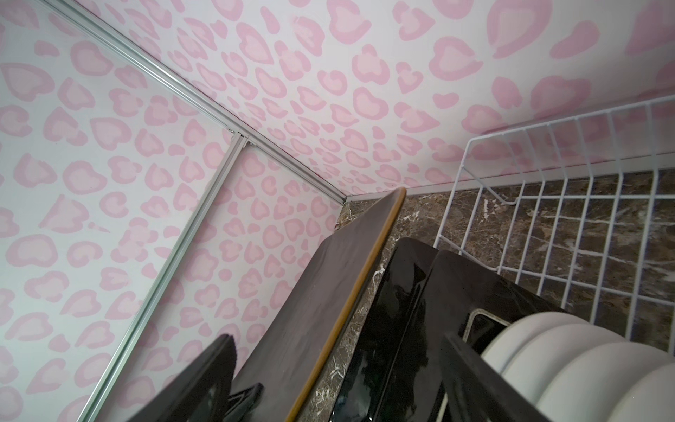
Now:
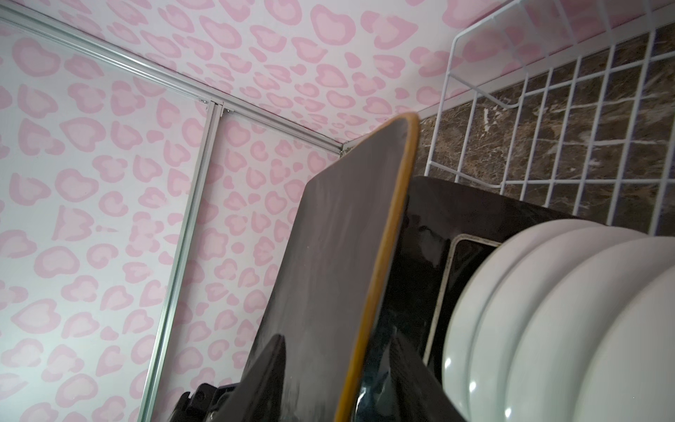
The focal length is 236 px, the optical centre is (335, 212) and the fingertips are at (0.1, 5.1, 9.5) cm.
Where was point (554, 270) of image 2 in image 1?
[558, 356]
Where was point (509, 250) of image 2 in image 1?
[519, 331]
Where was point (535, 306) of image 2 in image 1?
[546, 383]
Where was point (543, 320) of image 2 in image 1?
[553, 397]
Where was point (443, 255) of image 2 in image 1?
[462, 325]
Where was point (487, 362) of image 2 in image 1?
out of view
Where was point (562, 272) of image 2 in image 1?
[566, 359]
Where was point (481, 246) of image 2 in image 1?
[493, 323]
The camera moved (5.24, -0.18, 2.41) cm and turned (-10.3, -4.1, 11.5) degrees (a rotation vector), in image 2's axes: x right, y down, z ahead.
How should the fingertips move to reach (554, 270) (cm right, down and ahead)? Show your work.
Match in image 1: (558, 356)
Lens distortion: small
Corrected for the turn = (558, 356) rotated by (10.3, 4.1, -11.5) degrees = (594, 264)
Shift in x = 594 - 554 = 40 px
Pixels from centre = 594 - 335 = 259 px
Depth = (focal length * move right - pixels from centre * move ahead) / shift = (236 * 5.24 - 259 * 2.41) / 40 = (1236.64 - 624.19) / 40 = 612.45 / 40 = 15.3 cm
Right of the camera ~ 14.2 cm
Down from the camera ~ 3.6 cm
From the fingertips = (right, down, depth) - fingertips = (14.2, 3.6, 15.3) - (0.1, 5.1, 9.5) = (14.1, -1.5, 5.8) cm
Between the fingers? no
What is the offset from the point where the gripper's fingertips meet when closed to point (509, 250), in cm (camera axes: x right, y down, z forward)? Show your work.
Match in image 1: (519, 331)
Lens distortion: small
Corrected for the turn = (519, 331) rotated by (10.3, 4.1, -11.5) degrees = (552, 248)
Shift in x = 552 - 509 = 43 px
Pixels from centre = 552 - 335 = 217 px
Depth = (focal length * move right - pixels from centre * move ahead) / shift = (236 * 5.24 - 217 * 2.41) / 43 = (1236.64 - 522.97) / 43 = 713.67 / 43 = 16.6 cm
Right of the camera = (x - centre x) * depth / focal length = (509 - 335) * 16.6 / 236 = 12.2 cm
Down from the camera = (y - centre y) * depth / focal length = (250 - 212) * 16.6 / 236 = 2.7 cm
From the fingertips = (right, down, depth) - fingertips = (12.2, 2.7, 16.6) - (0.1, 5.1, 9.5) = (12.1, -2.4, 7.1) cm
Between the fingers? no
